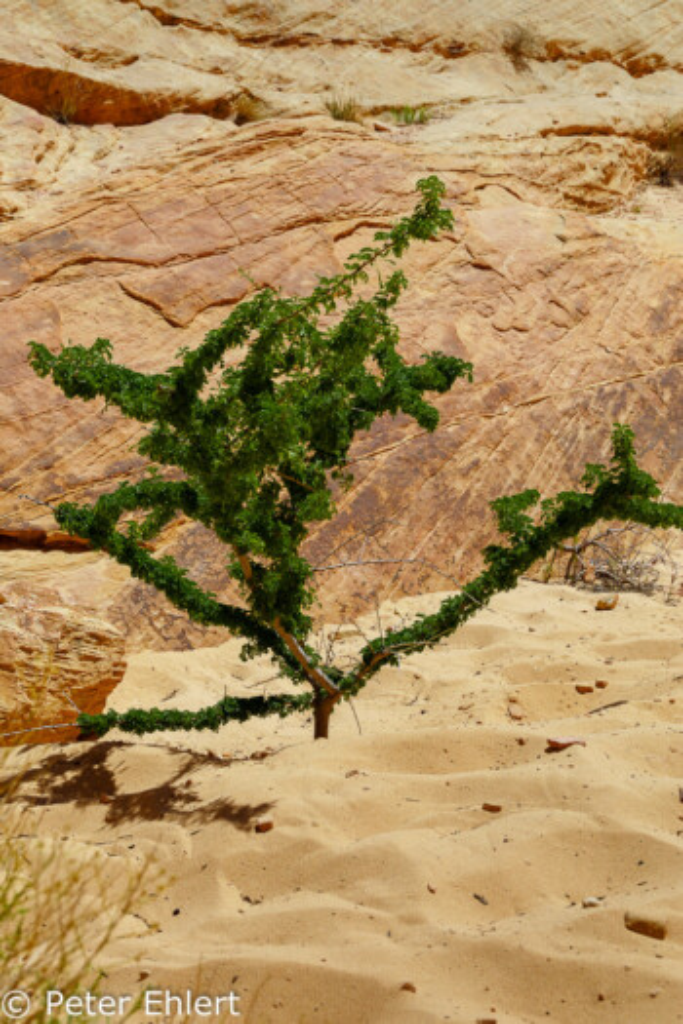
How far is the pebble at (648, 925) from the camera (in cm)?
229.1
